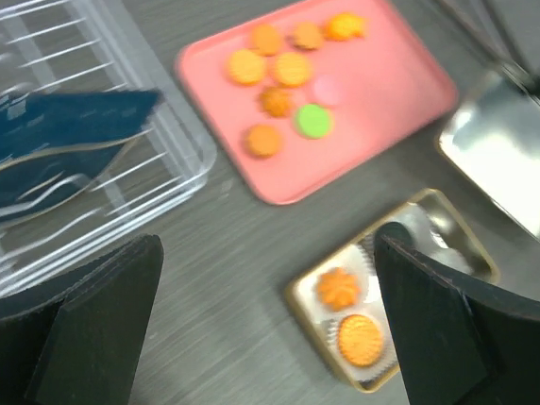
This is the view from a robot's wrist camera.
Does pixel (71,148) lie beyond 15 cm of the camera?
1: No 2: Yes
2
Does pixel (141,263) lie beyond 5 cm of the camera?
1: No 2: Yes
2
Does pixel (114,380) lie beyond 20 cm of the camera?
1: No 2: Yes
1
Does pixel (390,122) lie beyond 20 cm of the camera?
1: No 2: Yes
2
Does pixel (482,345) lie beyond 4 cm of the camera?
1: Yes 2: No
1
